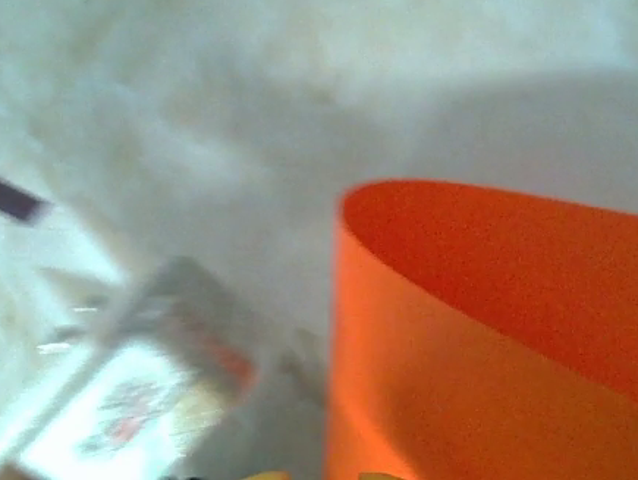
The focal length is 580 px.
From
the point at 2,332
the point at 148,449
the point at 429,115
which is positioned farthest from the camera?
the point at 2,332

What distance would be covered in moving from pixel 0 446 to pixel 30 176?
23.5 cm

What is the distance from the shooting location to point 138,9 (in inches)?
9.02

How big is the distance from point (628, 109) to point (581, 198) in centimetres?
1.8

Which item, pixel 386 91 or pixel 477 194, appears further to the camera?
pixel 386 91

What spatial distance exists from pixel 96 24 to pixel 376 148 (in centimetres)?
16.5

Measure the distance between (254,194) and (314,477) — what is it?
0.088 metres

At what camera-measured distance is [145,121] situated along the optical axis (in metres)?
0.226

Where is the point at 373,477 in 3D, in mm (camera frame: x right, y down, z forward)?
(8, 36, 85)

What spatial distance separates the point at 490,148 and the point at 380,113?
0.108ft

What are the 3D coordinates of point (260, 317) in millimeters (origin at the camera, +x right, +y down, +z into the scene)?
(-19, 25, 182)

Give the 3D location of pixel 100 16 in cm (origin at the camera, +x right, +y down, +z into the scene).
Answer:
(-9.2, -9.4, 25.0)

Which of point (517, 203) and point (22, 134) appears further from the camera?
point (22, 134)

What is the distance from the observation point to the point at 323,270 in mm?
164

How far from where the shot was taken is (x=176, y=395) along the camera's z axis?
0.353 ft

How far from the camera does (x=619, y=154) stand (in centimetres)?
11.1

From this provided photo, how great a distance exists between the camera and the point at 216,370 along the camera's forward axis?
4.29 inches

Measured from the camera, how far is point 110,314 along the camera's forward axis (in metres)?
0.105

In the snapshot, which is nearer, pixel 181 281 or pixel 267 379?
pixel 181 281

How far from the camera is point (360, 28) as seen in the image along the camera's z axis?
6.10 inches

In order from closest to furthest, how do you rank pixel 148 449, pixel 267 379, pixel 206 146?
pixel 148 449
pixel 267 379
pixel 206 146

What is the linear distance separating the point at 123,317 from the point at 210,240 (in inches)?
3.81

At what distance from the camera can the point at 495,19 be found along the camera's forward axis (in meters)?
0.129
